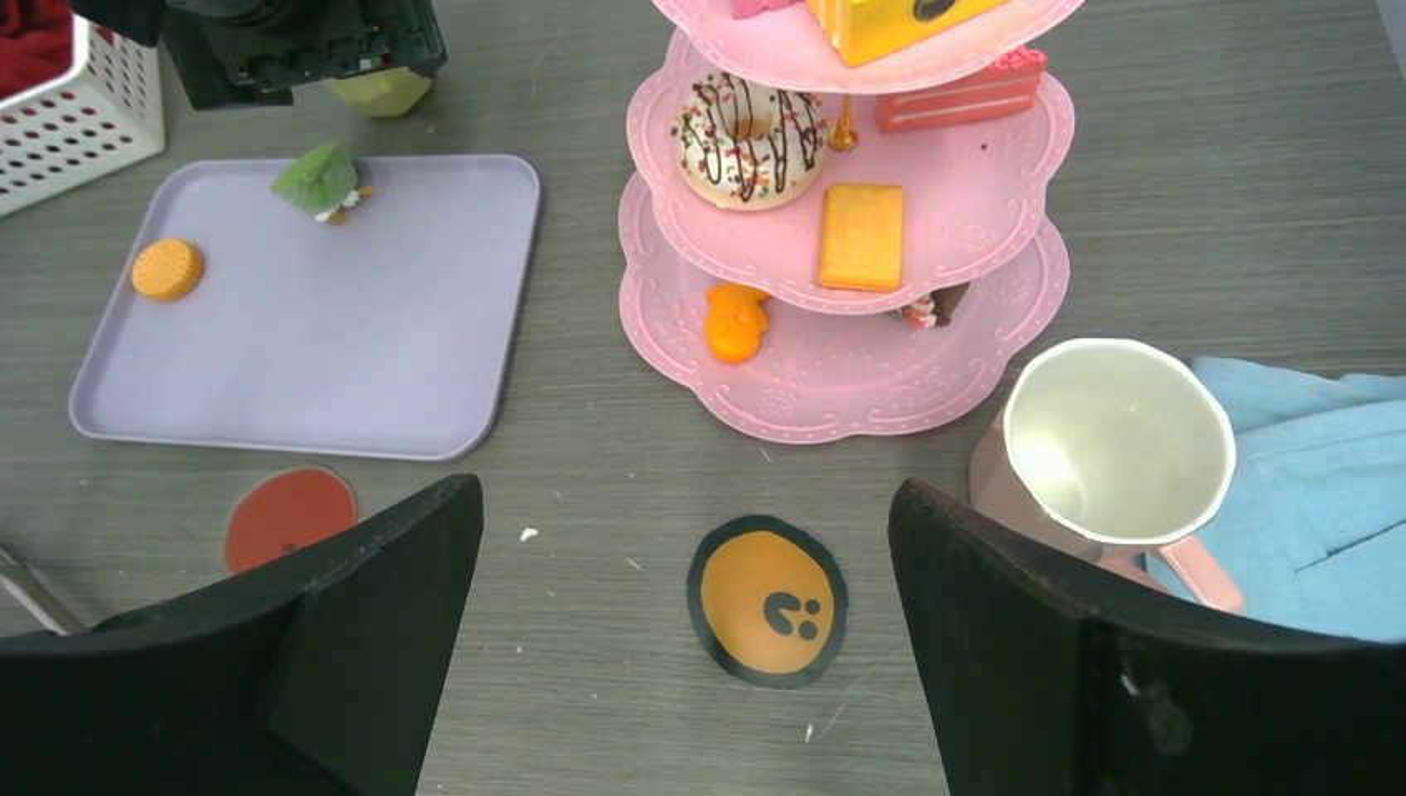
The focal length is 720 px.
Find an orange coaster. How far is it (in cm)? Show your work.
Location: (295, 509)
Endpoints: (228, 536), (347, 487)
Size in pixels = √((347 − 228)² + (536 − 487)²) = 129 px
Physical size ≈ 8.1 cm
Distance from the camera = focal length × physical size ÷ size in pixels = 720 × 8.1 ÷ 129 = 45.2 cm
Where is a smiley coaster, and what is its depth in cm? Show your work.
Location: (768, 597)
Endpoints: (766, 516), (766, 685)
Size in pixels = 685 − 516 = 169 px
Physical size ≈ 8.6 cm
Distance from the camera = focal length × physical size ÷ size in pixels = 720 × 8.6 ÷ 169 = 36.6 cm
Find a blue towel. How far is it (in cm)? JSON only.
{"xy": [1305, 531], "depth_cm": 31.4}
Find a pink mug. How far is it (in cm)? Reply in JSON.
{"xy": [1105, 451], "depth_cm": 34.2}
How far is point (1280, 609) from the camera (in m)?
0.310
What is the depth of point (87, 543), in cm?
45.3
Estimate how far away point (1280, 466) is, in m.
0.316
